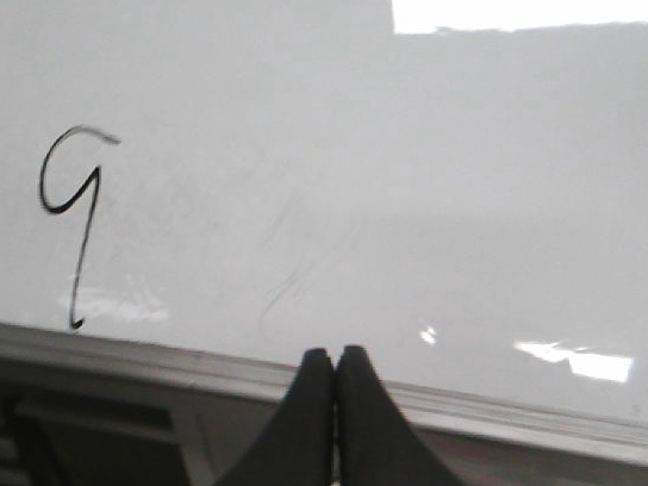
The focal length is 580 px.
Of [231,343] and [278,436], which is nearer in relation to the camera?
[278,436]

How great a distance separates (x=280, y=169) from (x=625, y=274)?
180 millimetres

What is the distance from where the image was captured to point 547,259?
27.8 centimetres

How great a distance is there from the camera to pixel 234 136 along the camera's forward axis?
0.33 metres

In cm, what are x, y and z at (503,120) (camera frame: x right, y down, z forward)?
(8.9, -6.1, 28.8)

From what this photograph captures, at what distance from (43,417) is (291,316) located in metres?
0.29

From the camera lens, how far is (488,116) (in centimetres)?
29.0

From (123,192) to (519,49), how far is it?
0.23 m

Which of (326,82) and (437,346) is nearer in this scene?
(437,346)

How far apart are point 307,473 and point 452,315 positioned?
0.22 m

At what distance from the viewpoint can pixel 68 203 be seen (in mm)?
357

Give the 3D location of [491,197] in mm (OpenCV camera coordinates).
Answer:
(83, -23, 287)

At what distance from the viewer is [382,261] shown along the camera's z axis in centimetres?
30.0

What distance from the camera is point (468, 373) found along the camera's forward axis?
283mm

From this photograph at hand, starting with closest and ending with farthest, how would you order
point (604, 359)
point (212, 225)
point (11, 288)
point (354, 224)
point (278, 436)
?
point (278, 436) → point (604, 359) → point (354, 224) → point (212, 225) → point (11, 288)

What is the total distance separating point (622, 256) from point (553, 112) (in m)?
0.08

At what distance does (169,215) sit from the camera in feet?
1.10

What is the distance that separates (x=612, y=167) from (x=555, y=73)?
0.05 metres

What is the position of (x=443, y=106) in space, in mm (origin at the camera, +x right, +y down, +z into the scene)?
(61, -70, 297)

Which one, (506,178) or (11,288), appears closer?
(506,178)

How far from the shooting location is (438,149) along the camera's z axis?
0.972 ft

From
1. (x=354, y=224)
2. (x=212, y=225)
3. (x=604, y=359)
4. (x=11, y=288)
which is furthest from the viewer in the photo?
(x=11, y=288)

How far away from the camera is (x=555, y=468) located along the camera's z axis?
283mm
